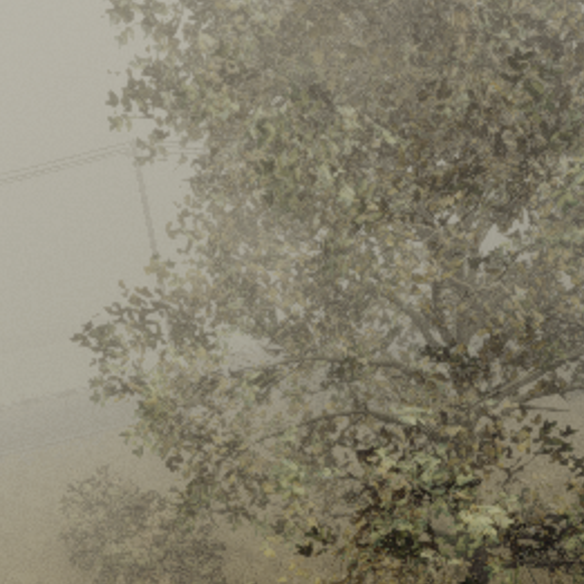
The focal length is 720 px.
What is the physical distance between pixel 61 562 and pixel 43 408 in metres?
22.2

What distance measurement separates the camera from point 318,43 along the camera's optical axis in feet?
32.2

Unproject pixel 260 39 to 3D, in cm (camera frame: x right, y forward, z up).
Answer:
(-38, 954, 308)

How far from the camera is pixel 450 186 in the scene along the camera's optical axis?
297 inches

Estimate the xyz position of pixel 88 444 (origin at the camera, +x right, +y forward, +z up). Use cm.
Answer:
(-882, 3079, -674)

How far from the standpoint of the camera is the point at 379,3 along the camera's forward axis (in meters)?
8.67

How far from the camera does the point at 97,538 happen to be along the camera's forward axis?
59.7ft

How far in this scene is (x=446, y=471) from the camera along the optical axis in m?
9.49

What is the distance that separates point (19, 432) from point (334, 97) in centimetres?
3035

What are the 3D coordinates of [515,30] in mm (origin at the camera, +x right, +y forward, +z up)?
(2570, 8599, 2919)

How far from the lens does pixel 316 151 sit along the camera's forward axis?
7.77m

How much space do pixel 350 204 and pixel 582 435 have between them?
19670 mm

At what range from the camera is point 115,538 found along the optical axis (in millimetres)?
18188
